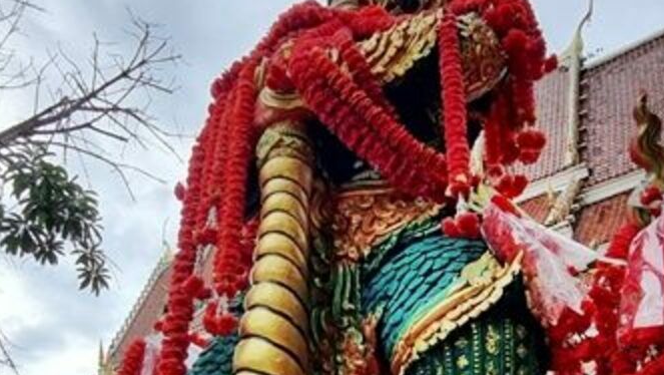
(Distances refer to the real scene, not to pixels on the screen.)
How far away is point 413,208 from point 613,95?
9123 millimetres

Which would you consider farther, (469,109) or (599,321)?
(469,109)

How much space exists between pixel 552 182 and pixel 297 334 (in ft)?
25.6

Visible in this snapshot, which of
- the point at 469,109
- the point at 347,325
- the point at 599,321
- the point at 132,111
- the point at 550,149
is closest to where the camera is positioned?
the point at 599,321

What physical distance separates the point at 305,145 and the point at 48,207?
322cm

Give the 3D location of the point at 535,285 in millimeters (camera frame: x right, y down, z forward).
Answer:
(407, 197, 1544)

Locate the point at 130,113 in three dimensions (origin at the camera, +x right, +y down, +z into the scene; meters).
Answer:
(-1.33, -0.48, 5.07)

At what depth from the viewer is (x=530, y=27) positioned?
6.71ft

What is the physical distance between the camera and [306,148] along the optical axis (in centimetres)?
198

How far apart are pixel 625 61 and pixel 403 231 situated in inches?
392

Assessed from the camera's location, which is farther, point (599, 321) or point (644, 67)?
point (644, 67)

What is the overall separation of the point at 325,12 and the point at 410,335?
3.42 feet

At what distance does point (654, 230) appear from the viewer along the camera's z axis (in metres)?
1.49

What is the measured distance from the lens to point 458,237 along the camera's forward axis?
1667 mm

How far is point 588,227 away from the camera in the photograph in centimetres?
784

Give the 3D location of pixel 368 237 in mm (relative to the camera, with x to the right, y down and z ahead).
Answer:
(87, 121, 1866)

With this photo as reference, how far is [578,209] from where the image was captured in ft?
27.0

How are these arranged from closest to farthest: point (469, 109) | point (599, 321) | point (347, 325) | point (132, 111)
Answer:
point (599, 321)
point (347, 325)
point (469, 109)
point (132, 111)

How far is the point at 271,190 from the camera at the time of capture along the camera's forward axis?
1.85 metres

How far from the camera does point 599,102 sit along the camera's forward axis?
10239 mm

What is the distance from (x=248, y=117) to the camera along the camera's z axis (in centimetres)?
203

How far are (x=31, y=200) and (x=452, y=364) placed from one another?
384 centimetres

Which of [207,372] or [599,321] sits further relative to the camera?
[207,372]
